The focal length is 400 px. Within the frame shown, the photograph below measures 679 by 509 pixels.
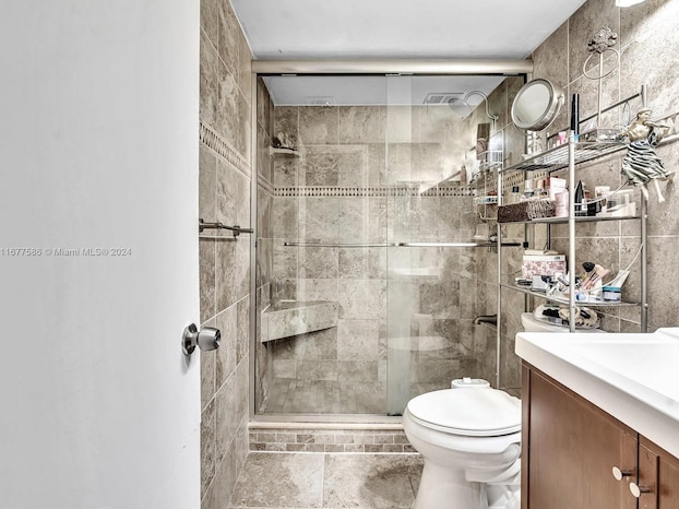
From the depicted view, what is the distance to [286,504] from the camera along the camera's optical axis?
1801 millimetres

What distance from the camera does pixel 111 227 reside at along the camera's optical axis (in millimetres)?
468

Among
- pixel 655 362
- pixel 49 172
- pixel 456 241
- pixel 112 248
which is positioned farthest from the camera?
pixel 456 241

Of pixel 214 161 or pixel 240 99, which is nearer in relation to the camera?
pixel 214 161

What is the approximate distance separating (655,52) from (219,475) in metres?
2.26

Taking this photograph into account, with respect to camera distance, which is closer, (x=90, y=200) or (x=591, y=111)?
(x=90, y=200)

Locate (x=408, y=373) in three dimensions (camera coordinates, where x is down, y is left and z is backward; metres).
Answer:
(0.70, -0.41, -2.40)

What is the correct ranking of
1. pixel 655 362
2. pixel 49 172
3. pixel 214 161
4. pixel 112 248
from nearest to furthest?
pixel 49 172
pixel 112 248
pixel 655 362
pixel 214 161

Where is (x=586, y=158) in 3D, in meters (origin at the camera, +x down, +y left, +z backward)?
(-0.41, -1.05, -1.71)

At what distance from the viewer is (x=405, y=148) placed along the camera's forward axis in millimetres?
2371

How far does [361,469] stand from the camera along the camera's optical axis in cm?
209

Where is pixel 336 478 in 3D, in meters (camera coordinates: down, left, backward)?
(1.11, 0.01, -2.00)

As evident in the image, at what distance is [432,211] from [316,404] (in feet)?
4.39

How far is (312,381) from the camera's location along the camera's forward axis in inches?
96.8

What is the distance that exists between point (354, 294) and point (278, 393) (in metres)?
0.75

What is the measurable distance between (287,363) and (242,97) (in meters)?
1.54

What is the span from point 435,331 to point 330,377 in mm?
691

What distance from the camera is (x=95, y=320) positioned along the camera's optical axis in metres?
0.44

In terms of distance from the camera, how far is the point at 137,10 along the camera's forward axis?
524 millimetres

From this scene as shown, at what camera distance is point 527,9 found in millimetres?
1865

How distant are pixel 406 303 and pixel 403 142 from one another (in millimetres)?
946

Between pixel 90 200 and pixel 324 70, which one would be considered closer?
pixel 90 200

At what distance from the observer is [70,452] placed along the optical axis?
0.40 m
